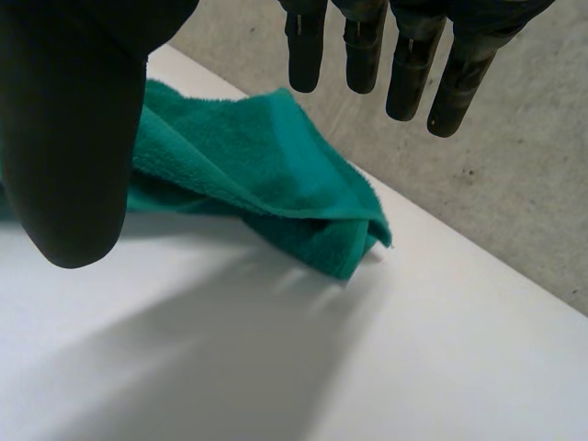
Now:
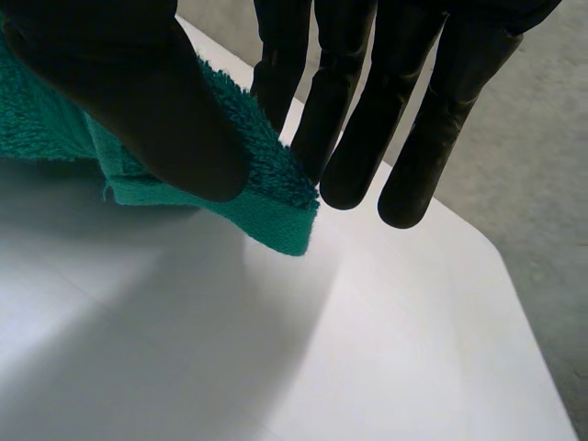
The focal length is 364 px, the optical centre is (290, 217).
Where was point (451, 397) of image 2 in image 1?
out of view
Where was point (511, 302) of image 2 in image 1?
out of view
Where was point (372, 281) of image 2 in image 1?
out of view
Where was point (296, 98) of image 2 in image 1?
[440, 220]
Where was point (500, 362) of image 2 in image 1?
out of view
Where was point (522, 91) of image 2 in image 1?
out of view
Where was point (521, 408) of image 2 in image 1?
out of view
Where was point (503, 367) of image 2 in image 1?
out of view
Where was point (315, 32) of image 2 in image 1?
[468, 144]
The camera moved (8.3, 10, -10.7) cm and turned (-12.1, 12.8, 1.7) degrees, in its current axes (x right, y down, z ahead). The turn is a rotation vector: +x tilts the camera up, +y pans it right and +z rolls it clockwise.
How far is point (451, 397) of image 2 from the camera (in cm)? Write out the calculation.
In image 1: out of view, so can't triangulate
Depth by eye ≈ 24.8 cm
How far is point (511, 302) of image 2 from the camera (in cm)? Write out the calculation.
In image 1: out of view, so can't triangulate
Depth by eye ≈ 45.8 cm
